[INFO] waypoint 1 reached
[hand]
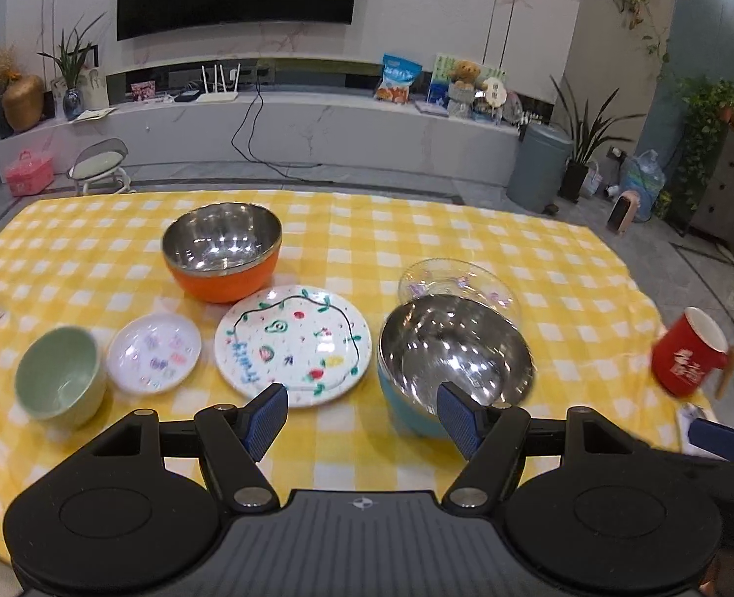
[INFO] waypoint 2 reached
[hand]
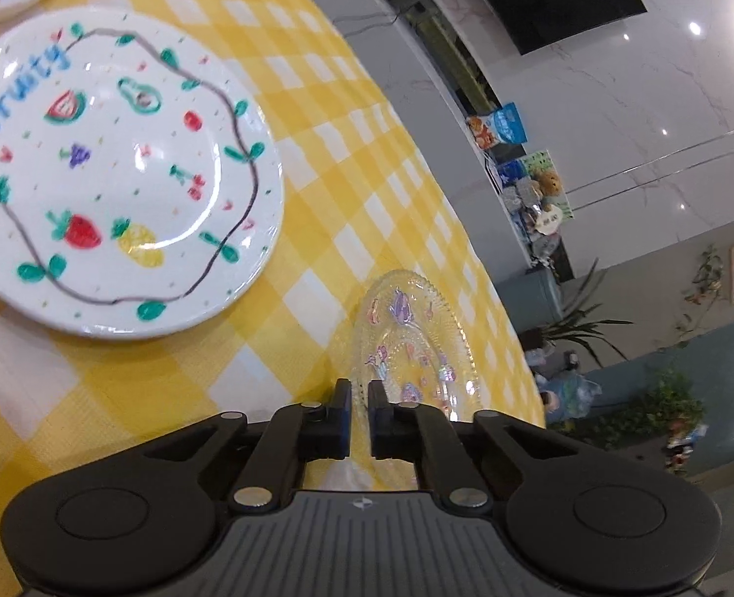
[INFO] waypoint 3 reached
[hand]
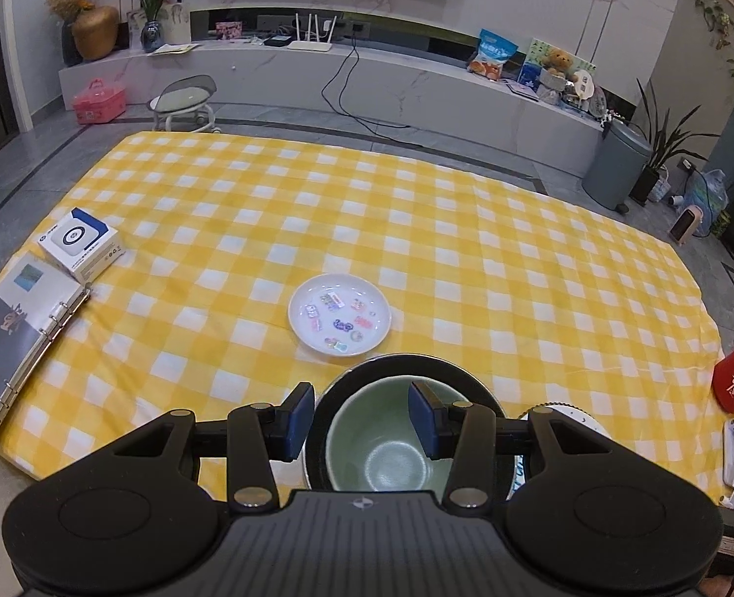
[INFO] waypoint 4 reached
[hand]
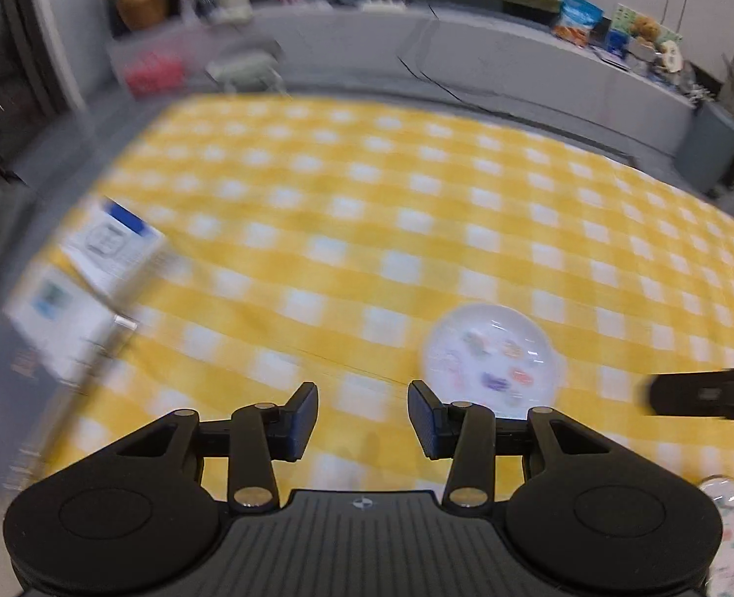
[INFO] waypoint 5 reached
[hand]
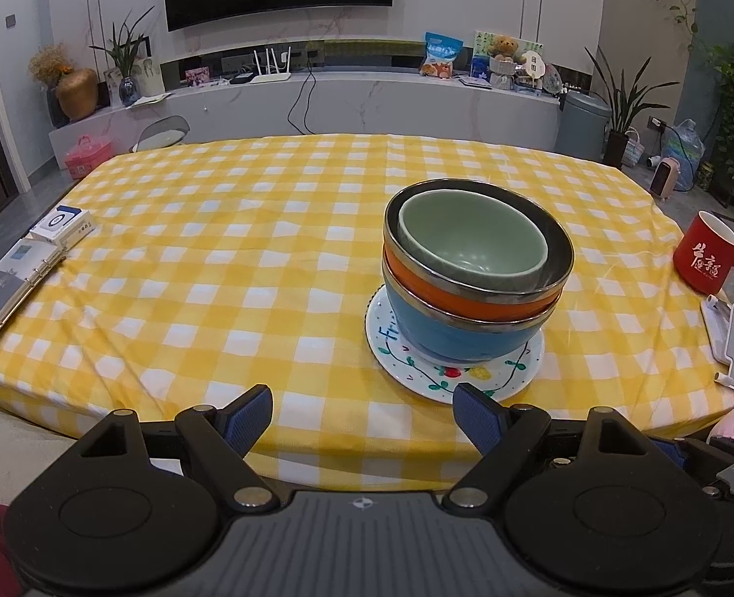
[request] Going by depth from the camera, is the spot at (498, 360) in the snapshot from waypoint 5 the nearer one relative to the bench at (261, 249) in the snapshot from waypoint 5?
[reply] Yes
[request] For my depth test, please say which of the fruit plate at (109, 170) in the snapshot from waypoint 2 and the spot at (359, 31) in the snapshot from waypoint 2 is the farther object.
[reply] the spot at (359, 31) in the snapshot from waypoint 2
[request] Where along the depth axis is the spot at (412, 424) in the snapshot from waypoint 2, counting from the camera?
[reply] Roughly 10.3 cm.
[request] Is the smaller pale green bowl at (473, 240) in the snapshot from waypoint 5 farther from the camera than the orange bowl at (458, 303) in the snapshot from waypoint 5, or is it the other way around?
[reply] The smaller pale green bowl is the farther one.
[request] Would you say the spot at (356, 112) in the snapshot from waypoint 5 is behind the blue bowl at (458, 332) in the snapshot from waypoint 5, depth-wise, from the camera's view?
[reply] Yes
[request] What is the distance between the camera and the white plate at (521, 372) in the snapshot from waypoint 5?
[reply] Looks like 25.8 cm.
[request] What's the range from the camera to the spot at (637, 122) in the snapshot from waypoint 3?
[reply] Roughly 151.4 cm.
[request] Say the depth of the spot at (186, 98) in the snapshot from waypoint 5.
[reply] It's roughly 157.0 cm from the lens.
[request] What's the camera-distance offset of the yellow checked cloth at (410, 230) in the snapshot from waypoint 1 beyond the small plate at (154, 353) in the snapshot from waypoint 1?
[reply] The gap is 21.9 cm.
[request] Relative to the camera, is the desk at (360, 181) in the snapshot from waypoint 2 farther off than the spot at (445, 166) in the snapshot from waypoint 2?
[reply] No
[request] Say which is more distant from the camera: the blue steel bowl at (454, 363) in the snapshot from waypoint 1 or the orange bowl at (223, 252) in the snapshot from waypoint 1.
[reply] I'd go with the orange bowl.
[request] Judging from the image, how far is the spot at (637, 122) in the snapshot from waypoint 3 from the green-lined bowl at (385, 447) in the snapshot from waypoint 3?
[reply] Looks like 231.4 cm.
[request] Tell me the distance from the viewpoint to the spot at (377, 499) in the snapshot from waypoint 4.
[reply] Somewhere near 6.0 cm.
